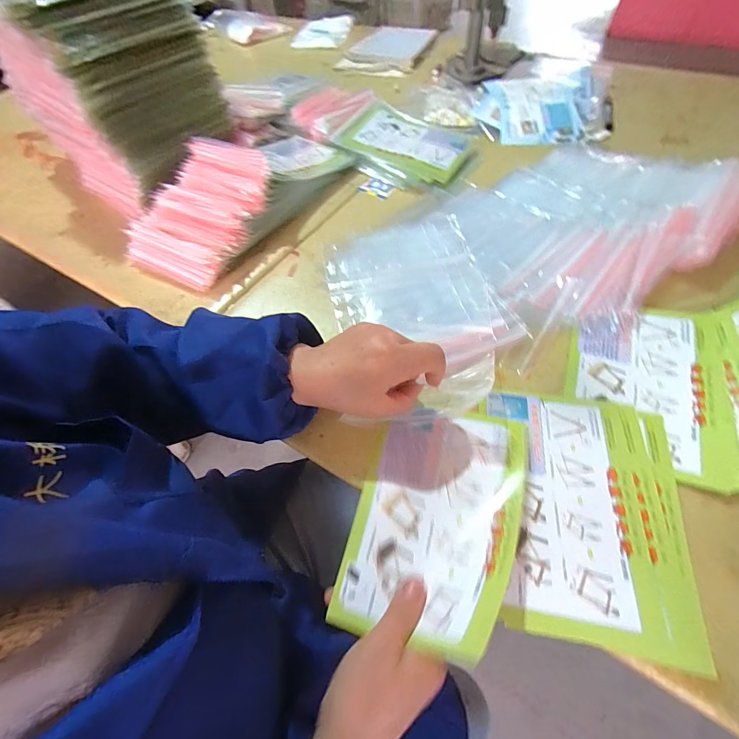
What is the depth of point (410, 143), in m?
0.638
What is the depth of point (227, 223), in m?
0.510
